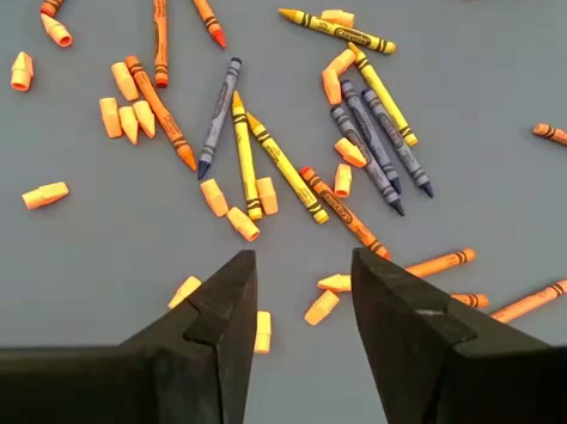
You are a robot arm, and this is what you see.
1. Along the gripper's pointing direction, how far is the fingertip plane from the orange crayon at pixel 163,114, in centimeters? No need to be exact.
roughly 17 cm
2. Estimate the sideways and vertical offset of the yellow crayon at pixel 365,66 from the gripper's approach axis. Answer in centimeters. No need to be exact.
6 cm right, 5 cm up
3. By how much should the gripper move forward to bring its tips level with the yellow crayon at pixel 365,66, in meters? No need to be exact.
roughly 0.21 m
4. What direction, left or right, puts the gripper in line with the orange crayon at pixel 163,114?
left
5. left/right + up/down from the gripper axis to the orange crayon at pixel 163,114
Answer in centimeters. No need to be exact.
8 cm left, 2 cm up
